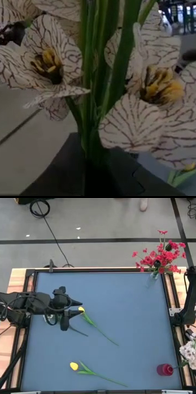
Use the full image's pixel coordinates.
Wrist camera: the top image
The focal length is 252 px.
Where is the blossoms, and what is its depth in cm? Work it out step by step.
Location: (46, 61)
Edge pixels: (23, 88), (75, 44)
Span in pixels = sqrt((75 - 23)^2 + (88 - 44)^2) = 68 px
True span ≈ 2.4 cm
Depth = focal length * true span / span in pixels = 252 * 2.4 / 68 = 8.9 cm
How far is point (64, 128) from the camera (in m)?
2.739
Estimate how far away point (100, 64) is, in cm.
8.7
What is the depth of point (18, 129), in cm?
300.5
